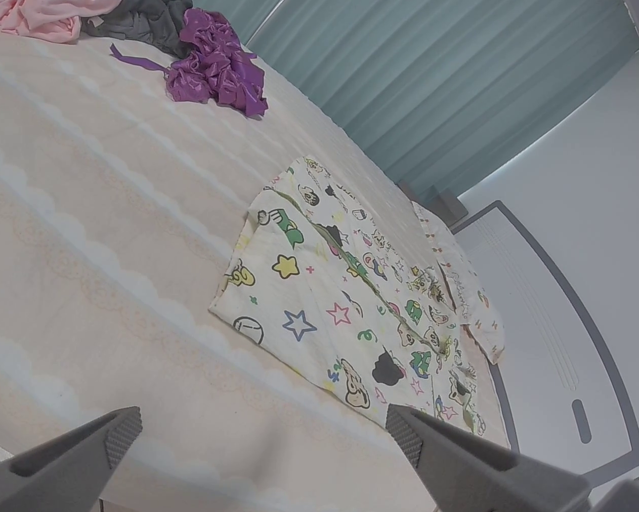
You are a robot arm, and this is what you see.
* **the spot at column 263, row 173 distance from lens (millimetres):** 340
* **camera range to the spot at column 309, row 482 (millimetres):** 144
* **the spot at column 65, row 89 z-depth (millimetres):** 157
* **depth gap the spot at column 168, row 52 vs the spot at column 176, row 153 (millimetres):** 148
* **the spot at column 380, row 276 camera distance (millimetres):** 439
